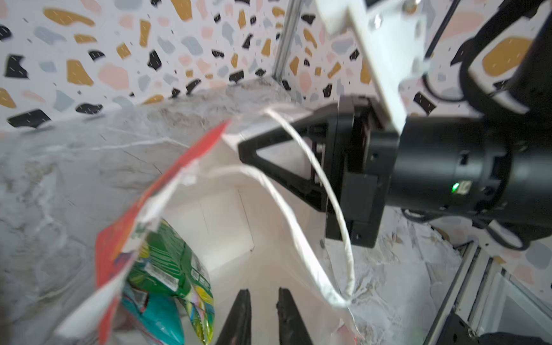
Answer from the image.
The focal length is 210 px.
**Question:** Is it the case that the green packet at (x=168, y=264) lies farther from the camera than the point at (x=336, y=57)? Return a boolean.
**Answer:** false

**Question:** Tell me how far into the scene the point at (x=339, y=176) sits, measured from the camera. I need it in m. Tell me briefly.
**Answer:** It's about 0.140 m away.

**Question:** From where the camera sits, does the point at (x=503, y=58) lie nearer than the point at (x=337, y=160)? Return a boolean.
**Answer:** false

